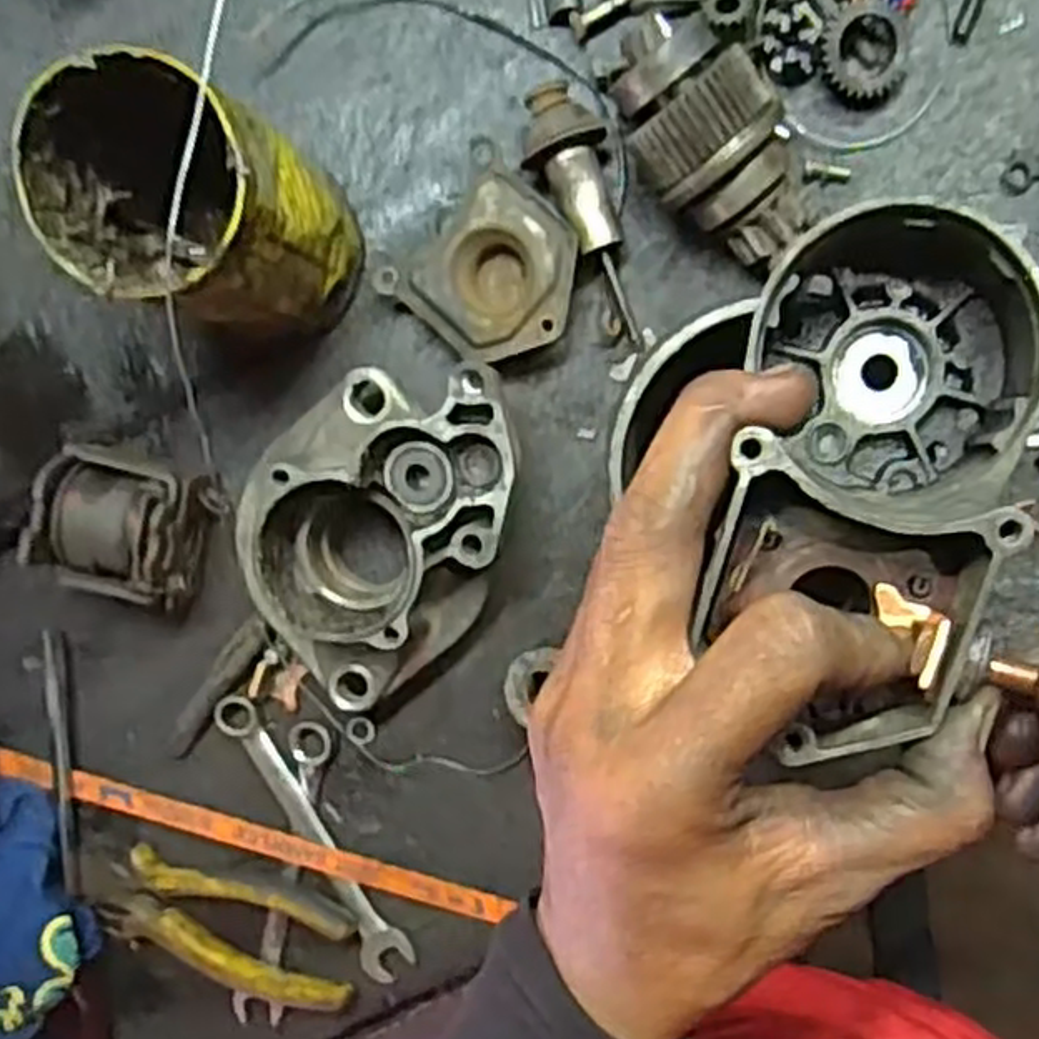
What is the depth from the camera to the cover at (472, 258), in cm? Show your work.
Opposite edges: (438, 223), (568, 325)
Actual span across the view ≈ 6.6 cm
Span in the image = √((568 − 438)² + (325 − 223)²) = 165 px
Focal length ≈ 1090 px
Distance = focal length × actual span ÷ span in the image = 1090 × 6.6 ÷ 165 = 43.6 cm
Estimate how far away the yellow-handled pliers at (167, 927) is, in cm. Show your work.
Opposite edges: (90, 902), (348, 984)
Actual span across the view ≈ 12.4 cm
Span in the image = √((348 − 90)² + (984 − 902)²) = 271 px
Distance = focal length × actual span ÷ span in the image = 1090 × 12.4 ÷ 271 = 49.9 cm
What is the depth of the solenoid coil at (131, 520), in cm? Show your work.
Opposite edges: (30, 498), (206, 554)
Actual span across the view ≈ 7.7 cm
Span in the image = √((206 − 30)² + (554 − 498)²) = 185 px
Distance = focal length × actual span ÷ span in the image = 1090 × 7.7 ÷ 185 = 45.4 cm
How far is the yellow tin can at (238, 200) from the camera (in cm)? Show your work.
Opposite edges: (23, 102), (339, 315)
Actual span across the view ≈ 13.9 cm
Span in the image = √((339 − 23)² + (315 − 102)²) = 381 px
Distance = focal length × actual span ÷ span in the image = 1090 × 13.9 ÷ 381 = 39.8 cm
